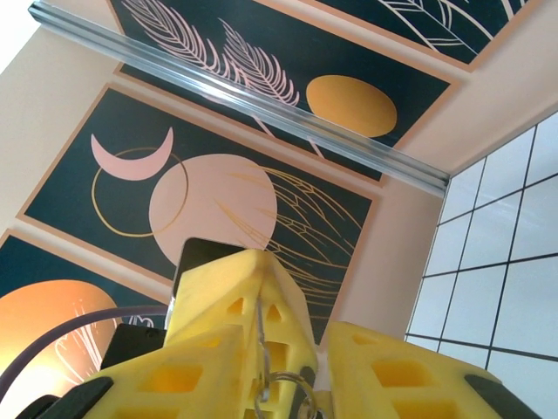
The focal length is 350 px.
depth of pixel x=294, y=107
(Unit: meters) Number only. 0.715
How far does pixel x=532, y=331 sit from the key at x=261, y=330? (Unit: meters) Number only. 0.341
If you measured from the camera, would pixel x=410, y=327 or the key at x=261, y=330 be closer? key at x=261, y=330
From the camera, how far is pixel x=285, y=58? (Unit: meters) Number only. 0.595
From the camera, how far is pixel x=547, y=223? (Unit: meters) Number only. 0.363
From where this photo was taken, how far away is pixel x=532, y=331? (Unit: meters) Number only. 0.326
